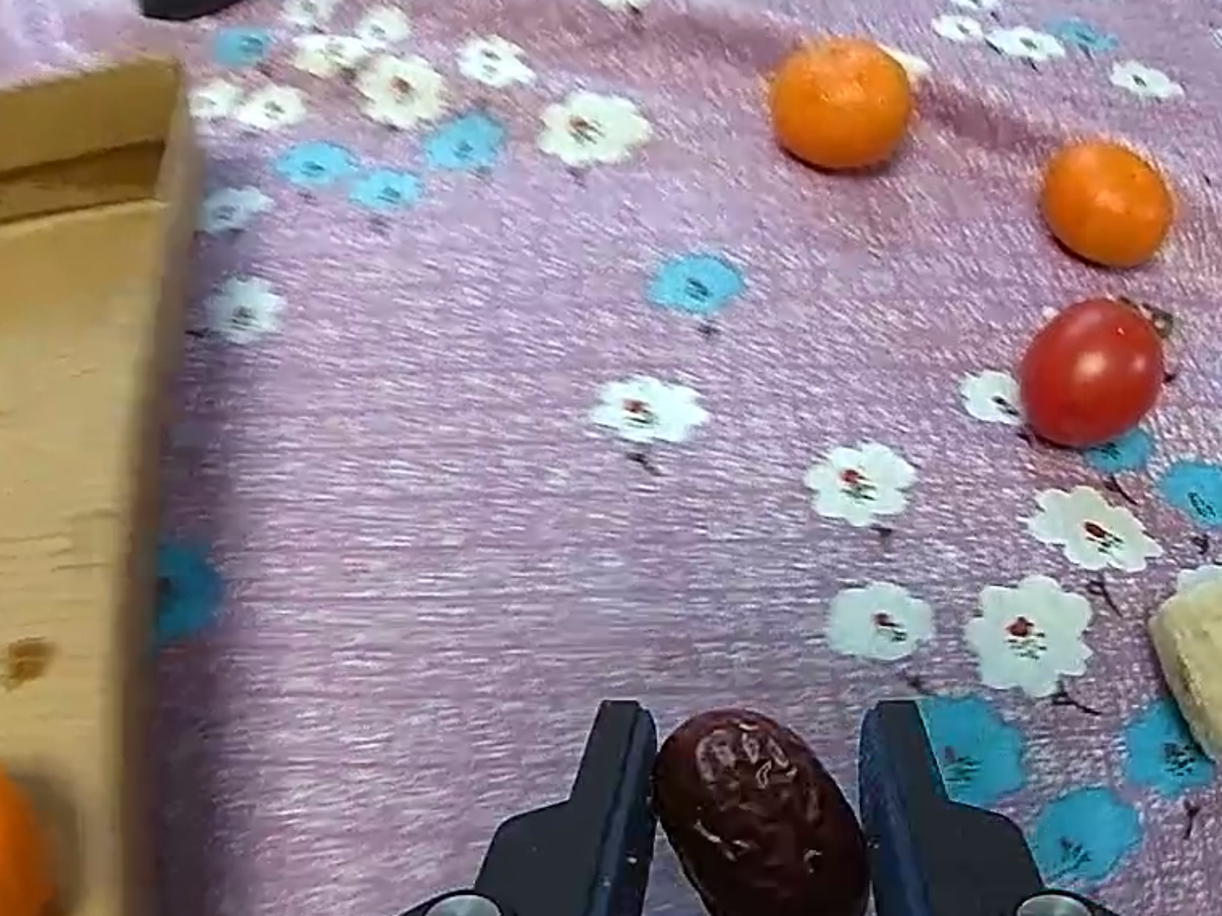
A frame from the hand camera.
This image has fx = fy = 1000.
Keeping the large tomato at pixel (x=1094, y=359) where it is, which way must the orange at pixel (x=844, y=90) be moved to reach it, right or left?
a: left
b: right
b
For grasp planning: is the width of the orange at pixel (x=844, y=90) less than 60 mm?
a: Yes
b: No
a
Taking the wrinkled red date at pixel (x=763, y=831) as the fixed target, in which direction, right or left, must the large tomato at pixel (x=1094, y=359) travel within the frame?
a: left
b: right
a
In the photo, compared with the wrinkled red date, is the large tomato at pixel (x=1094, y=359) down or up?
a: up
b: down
a
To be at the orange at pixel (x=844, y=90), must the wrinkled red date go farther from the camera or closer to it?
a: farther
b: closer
a
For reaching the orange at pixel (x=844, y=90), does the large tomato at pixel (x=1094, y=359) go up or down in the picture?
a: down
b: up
b
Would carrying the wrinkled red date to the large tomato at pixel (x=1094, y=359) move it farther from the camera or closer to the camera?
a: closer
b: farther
b
